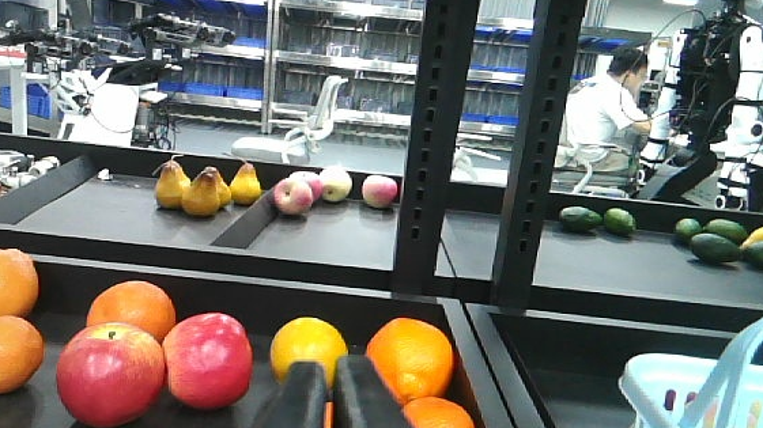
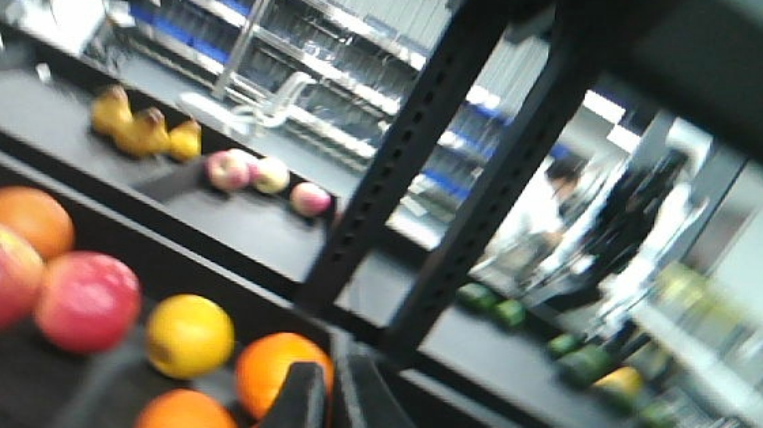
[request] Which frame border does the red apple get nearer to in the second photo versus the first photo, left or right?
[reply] Left.
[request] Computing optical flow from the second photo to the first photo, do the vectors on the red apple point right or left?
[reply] Right.
